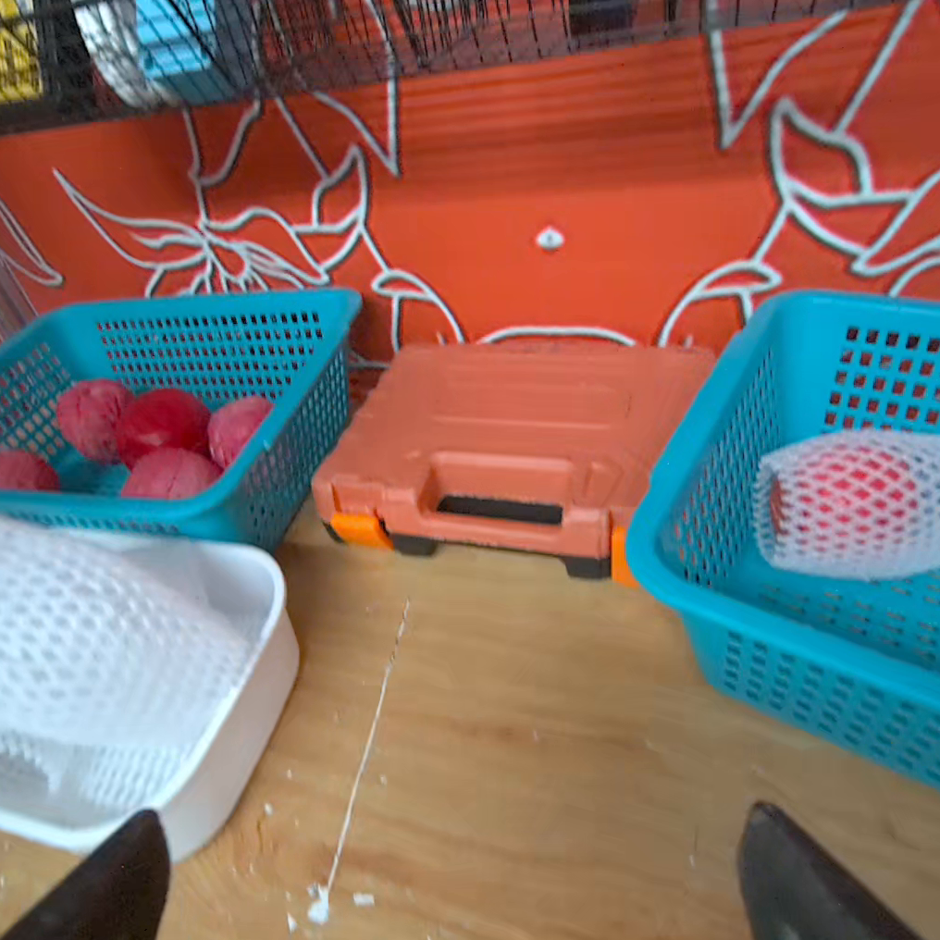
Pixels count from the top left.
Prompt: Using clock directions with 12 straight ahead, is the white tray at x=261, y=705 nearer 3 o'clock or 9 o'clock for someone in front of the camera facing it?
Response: 3 o'clock.

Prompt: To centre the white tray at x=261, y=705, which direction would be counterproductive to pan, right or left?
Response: Right.

